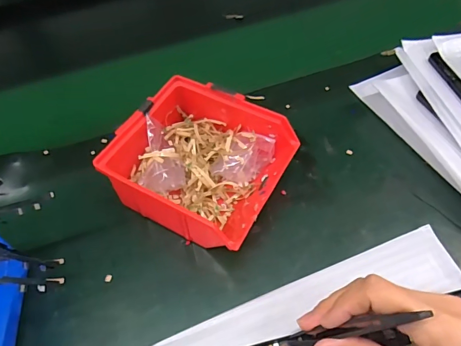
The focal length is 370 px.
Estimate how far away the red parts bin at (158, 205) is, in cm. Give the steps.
Endpoints: (119, 126), (262, 210)
Physical size ≈ 14.7 cm
Size in pixels = √((262 − 119)² + (210 − 126)²) = 166 px
Distance from the camera = focal length × physical size ÷ size in pixels = 370 × 14.7 ÷ 166 = 32.8 cm
